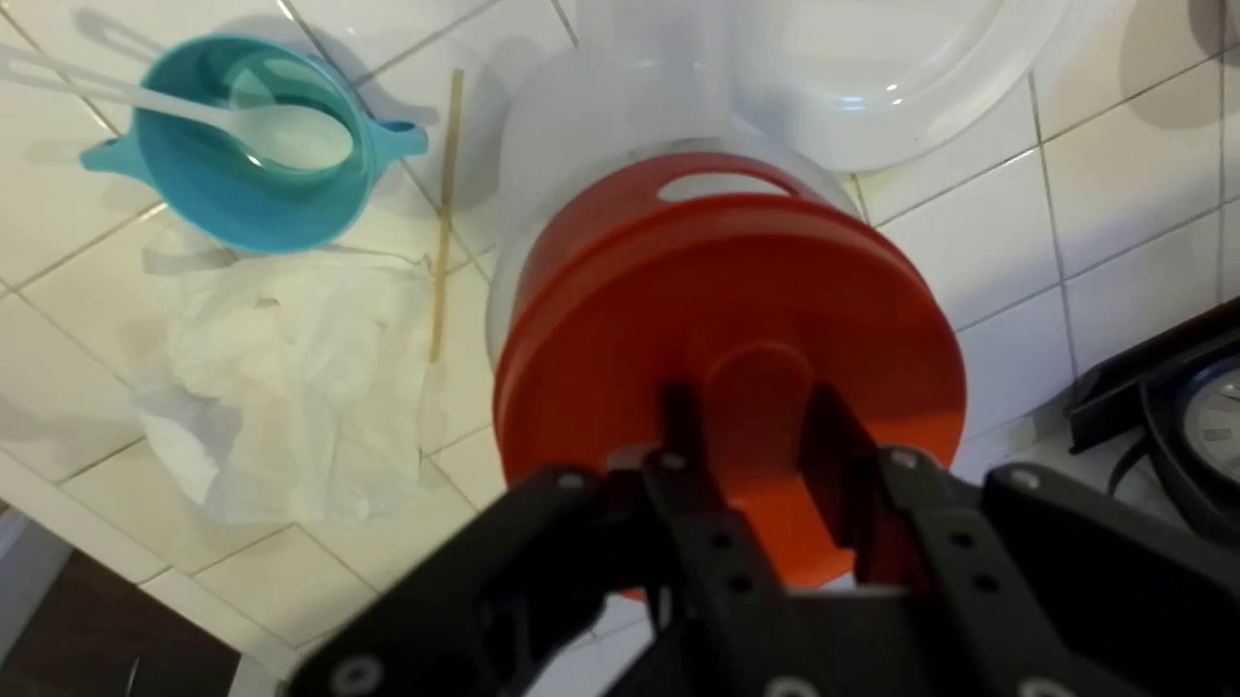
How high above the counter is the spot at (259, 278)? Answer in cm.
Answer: 1.9
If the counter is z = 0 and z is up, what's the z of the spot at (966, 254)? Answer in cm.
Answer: 0.0
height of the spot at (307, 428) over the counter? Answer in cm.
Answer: 4.2
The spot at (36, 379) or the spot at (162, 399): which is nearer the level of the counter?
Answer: spot at (36, 379)
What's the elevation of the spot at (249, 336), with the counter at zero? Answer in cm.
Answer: 1.8
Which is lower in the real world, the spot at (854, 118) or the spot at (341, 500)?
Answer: spot at (854, 118)
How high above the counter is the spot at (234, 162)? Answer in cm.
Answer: 2.6
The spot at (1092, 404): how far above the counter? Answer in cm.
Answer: 2.7
